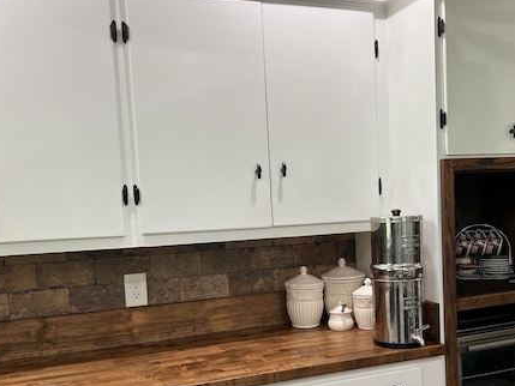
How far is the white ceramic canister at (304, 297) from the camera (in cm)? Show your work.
Opposite edges: (303, 265), (304, 329)
Actual size ≈ 27.6 cm
Apparent size = √((304 - 303)² + (329 - 265)²) = 64 px
Focal length ≈ 550 px
Depth = focal length × actual size / apparent size = 550 × 27.6 / 64 = 237.2 cm
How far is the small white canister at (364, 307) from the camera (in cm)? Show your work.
Opposite edges: (366, 277), (368, 330)
Actual size ≈ 22.3 cm
Apparent size = √((368 - 366)² + (330 - 277)²) = 53 px
Depth = focal length × actual size / apparent size = 550 × 22.3 / 53 = 231.4 cm
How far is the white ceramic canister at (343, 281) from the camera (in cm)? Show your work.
Opposite edges: (342, 257), (342, 304)
Actual size ≈ 20.9 cm
Apparent size = 304 - 257 = 47 px
Depth = focal length × actual size / apparent size = 550 × 20.9 / 47 = 244.6 cm
